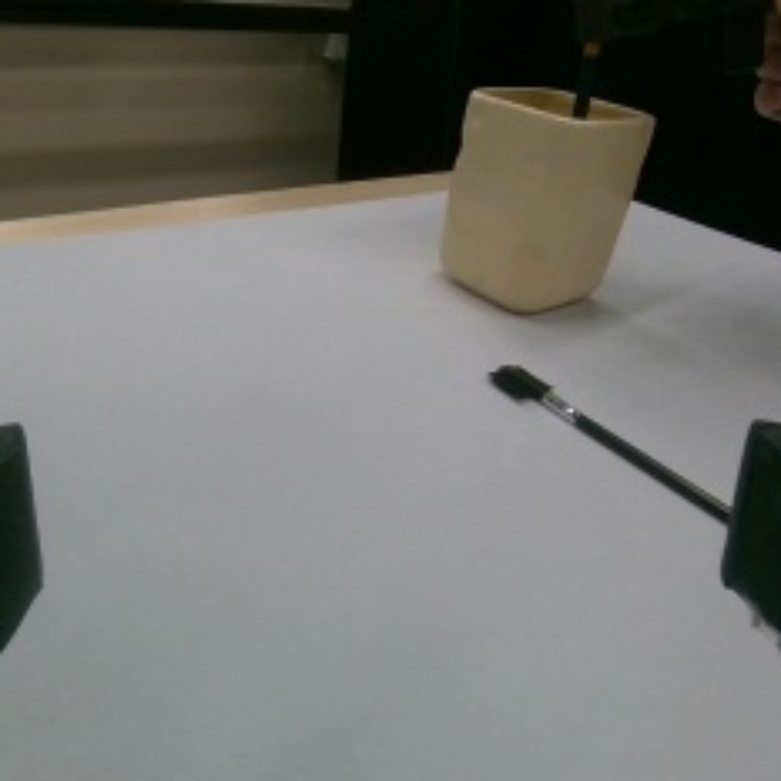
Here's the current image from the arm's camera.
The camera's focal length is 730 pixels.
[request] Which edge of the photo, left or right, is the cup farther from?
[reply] left
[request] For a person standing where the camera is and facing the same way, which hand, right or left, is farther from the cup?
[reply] left
